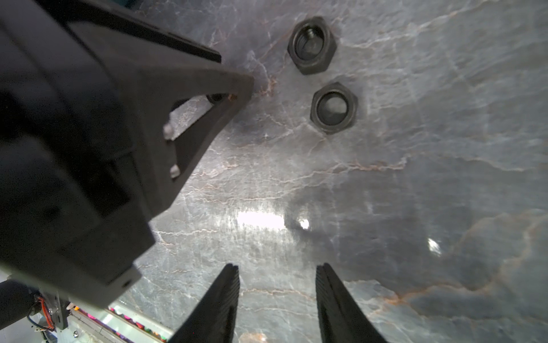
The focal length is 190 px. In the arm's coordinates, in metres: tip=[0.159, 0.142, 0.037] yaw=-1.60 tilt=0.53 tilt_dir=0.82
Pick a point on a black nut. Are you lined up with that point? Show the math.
Black nut: at (312, 44)
Spot straight below the gripper: (292, 250)
Offset right in the picture: about 0.011 m
Offset up in the picture: about 0.107 m
Picture right, in the arm's axes = (cos(yaw), sin(yaw)) = (cos(-1.60), sin(-1.60)) = (-0.029, -1.000)
Picture up, in the arm's axes = (-sin(yaw), cos(yaw)) = (1.000, -0.029)
Move = offset right * picture right + offset up * picture up = 0.011 * (-0.029, -1.000) + 0.107 * (1.000, -0.029) = (0.107, -0.014) m
Goal = tip + move = (0.159, 0.142) + (0.107, -0.014) = (0.266, 0.128) m
Length of the move = sqrt(0.107^2 + (-0.014)^2) = 0.108 m
Lined up (within 0.02 m)? 0.108 >= 0.02, so no
